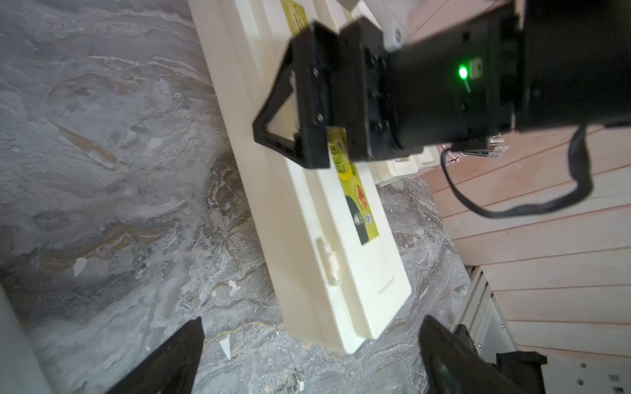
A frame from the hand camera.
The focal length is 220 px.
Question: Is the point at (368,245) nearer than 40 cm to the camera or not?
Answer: yes

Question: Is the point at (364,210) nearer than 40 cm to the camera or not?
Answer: yes

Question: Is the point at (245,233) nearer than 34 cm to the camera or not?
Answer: yes

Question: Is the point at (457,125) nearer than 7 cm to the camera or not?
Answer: no

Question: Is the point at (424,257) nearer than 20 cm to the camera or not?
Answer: no

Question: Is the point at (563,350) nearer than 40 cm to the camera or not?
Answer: no

